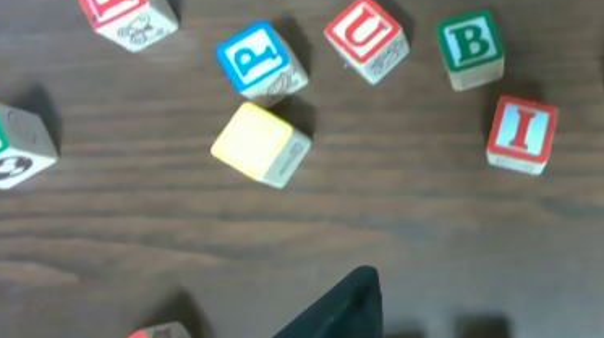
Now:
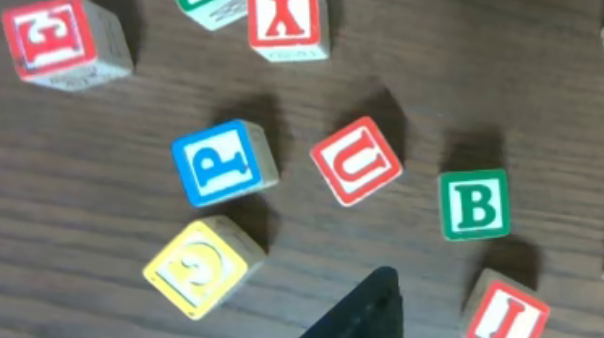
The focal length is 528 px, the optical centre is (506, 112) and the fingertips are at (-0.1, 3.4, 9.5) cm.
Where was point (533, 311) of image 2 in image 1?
[543, 114]
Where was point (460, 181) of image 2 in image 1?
[452, 25]
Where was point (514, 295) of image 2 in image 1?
[522, 104]
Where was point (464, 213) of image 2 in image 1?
[461, 49]
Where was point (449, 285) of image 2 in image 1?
[470, 134]
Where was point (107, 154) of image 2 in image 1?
[172, 91]
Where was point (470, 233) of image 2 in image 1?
[470, 64]
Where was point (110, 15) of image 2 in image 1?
out of view
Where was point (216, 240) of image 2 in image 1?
[265, 115]
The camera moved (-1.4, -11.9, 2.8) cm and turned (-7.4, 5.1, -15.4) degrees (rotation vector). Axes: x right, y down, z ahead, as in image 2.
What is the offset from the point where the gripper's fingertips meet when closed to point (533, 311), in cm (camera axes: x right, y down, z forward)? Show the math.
In image 1: (543, 114)
Lens distortion: small
With the camera's turn undone = (543, 114) rotated by (7.4, -5.1, 15.4) degrees = (504, 50)
Disparity in y = 50 - 311 = -261 px
Pixels from centre = 50 - 112 = -62 px
Depth = (focal length · move down - pixels from centre · move ahead) / disparity = (528 · (-11.9) - (-62) · 2.8) / (-261) = (-6283.2 - (-173.6)) / (-261) = -6109.6 / (-261) = 23.4 cm
Right of the camera = (x - centre x) · depth / focal length = (533 - 506) · 23.4 / 528 = 1.2 cm
Down from the camera = (y - centre y) · depth / focal length = (311 - 112) · 23.4 / 528 = 8.8 cm
Offset = (right, down, depth) - fingertips = (1.2, 8.8, 23.4) - (-0.1, 3.4, 9.5) = (1.3, 5.4, 13.9) cm
Between the fingers? no
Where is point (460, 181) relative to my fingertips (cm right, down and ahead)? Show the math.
In image 1: (452, 25)
Lens distortion: small
With the camera's turn undone = (452, 25) rotated by (7.4, -5.1, 15.4) degrees = (438, -66)
Disparity in y = -66 - 181 = -247 px
Pixels from centre = -66 - 112 = -178 px
Depth = (focal length · move down - pixels from centre · move ahead) / disparity = (528 · (-11.9) - (-178) · 2.8) / (-247) = (-6283.2 - (-498.4)) / (-247) = -5784.8 / (-247) = 23.4 cm
Right of the camera = (x - centre x) · depth / focal length = (460 - 506) · 23.4 / 528 = -2.0 cm
Down from the camera = (y - centre y) · depth / focal length = (181 - 112) · 23.4 / 528 = 3.1 cm
Offset = (right, down, depth) - fingertips = (-2.0, 3.1, 23.4) - (-0.1, 3.4, 9.5) = (-1.9, -0.3, 13.9) cm
Between the fingers? no
